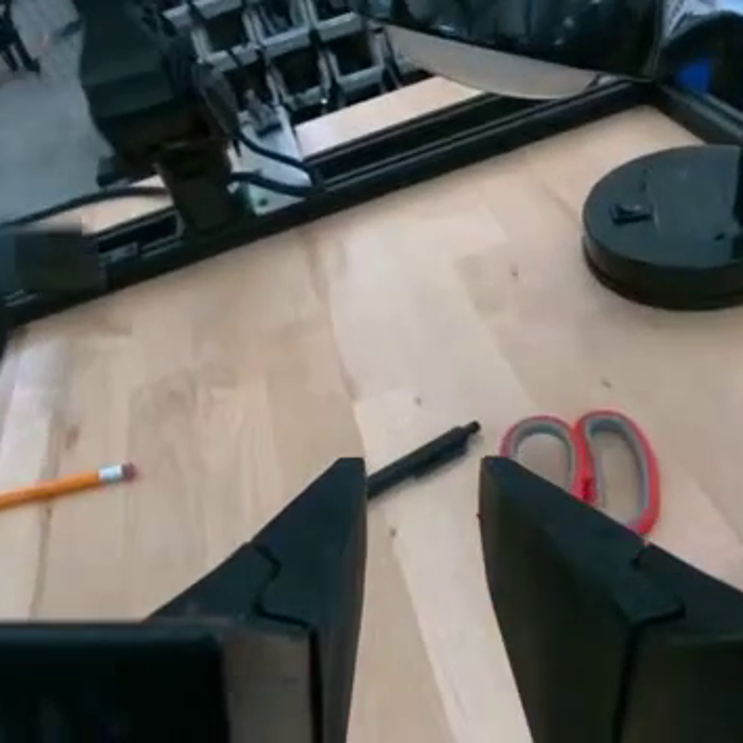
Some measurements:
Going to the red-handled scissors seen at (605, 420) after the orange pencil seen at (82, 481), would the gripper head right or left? Right
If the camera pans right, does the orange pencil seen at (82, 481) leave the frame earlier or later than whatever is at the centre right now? Earlier
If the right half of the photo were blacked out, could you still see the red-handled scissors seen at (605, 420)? No
